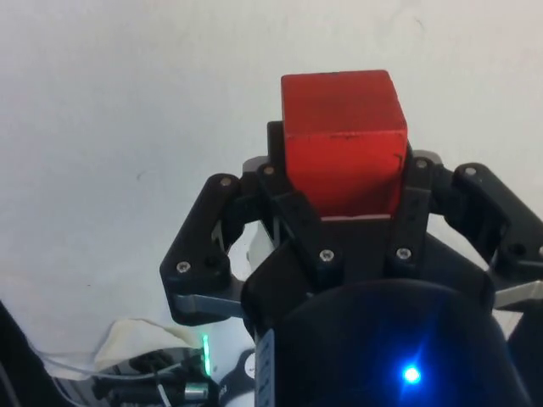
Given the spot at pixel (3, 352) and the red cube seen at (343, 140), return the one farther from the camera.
spot at pixel (3, 352)
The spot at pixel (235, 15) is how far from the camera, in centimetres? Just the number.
47.9
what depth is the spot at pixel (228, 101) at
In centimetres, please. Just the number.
54.1
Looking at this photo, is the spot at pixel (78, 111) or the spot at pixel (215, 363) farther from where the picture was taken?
spot at pixel (215, 363)
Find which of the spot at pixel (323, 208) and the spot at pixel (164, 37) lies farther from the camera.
spot at pixel (164, 37)
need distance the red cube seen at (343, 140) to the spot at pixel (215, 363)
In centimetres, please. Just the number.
61.1
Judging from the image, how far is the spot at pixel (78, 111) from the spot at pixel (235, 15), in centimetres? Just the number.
18.8
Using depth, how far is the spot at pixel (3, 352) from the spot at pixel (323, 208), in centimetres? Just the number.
80.5
